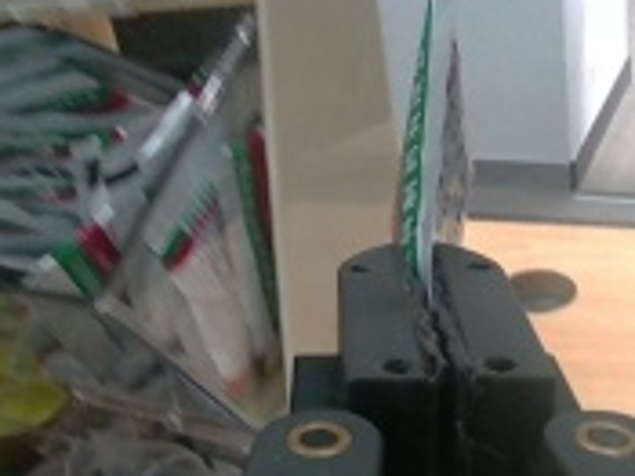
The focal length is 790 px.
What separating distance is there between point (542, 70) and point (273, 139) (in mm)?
1703

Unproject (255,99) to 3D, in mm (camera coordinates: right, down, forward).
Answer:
(-16, -36, 208)

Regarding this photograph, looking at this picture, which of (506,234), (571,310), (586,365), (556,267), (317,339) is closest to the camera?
(317,339)

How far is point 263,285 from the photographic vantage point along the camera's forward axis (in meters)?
0.22

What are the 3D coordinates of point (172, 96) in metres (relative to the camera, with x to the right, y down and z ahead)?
(-0.043, -0.042, 0.236)

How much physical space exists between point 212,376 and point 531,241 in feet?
1.24

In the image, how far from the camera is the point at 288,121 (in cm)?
21.2

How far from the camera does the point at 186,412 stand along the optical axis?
249 mm

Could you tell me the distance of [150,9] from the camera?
0.22m

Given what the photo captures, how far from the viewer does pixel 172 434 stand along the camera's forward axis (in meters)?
0.30

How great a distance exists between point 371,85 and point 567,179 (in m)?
1.74

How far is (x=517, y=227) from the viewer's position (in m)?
0.56

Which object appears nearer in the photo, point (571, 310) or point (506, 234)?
point (571, 310)

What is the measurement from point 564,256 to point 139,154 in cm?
37.7

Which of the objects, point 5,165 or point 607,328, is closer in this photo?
point 5,165

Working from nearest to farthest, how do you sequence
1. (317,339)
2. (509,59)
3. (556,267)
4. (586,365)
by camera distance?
(317,339) < (586,365) < (556,267) < (509,59)

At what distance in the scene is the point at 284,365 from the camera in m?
0.23

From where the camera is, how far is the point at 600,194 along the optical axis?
1888 mm

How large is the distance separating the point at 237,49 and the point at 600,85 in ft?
6.89

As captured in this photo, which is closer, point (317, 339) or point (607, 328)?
point (317, 339)

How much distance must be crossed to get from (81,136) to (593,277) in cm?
35.7

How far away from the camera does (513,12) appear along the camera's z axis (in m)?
1.75

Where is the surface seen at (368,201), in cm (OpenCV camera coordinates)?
(1.7, -1.2, 25.9)
